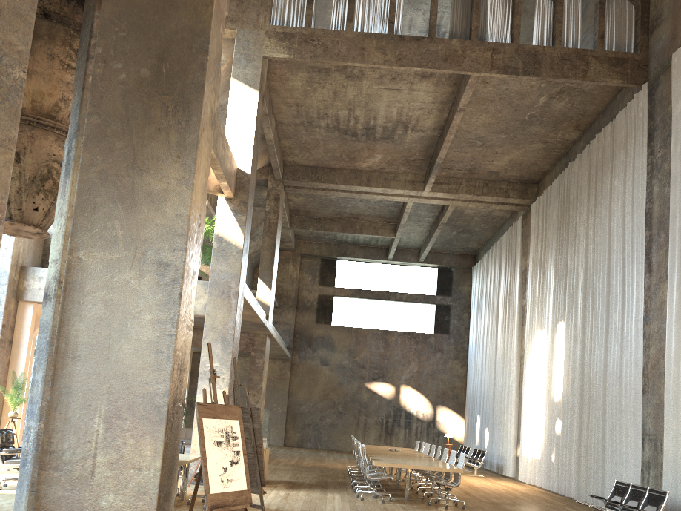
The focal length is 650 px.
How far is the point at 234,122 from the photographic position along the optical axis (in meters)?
13.7

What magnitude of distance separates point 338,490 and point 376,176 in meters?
11.1

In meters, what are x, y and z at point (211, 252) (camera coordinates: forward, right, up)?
(14.40, -2.84, 0.06)

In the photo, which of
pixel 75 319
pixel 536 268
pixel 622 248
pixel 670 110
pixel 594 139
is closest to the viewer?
pixel 75 319

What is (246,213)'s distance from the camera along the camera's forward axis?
13.3 m

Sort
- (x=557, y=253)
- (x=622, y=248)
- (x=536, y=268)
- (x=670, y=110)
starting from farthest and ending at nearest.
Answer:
(x=536, y=268) → (x=557, y=253) → (x=622, y=248) → (x=670, y=110)

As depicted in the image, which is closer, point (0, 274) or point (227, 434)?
point (227, 434)

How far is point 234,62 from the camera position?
14.1 meters

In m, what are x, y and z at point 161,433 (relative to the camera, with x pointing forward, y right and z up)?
(5.61, -1.58, -1.57)

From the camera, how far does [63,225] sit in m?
7.20

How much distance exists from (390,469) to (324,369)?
1324 centimetres

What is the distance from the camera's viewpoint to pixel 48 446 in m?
5.57

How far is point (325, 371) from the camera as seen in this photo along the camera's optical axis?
95.4 feet

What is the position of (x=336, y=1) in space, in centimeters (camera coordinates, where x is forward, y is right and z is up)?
(1481, -10, 542)

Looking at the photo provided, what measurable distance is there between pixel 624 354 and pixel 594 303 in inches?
77.6

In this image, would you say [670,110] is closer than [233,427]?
No

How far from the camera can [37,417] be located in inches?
263

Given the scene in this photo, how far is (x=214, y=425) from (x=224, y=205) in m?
8.04

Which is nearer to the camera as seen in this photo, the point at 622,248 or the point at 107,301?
the point at 107,301

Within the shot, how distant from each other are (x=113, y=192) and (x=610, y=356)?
442 inches

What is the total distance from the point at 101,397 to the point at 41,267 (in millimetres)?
9919

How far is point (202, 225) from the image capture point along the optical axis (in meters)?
6.63

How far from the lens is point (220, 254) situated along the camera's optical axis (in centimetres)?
1306
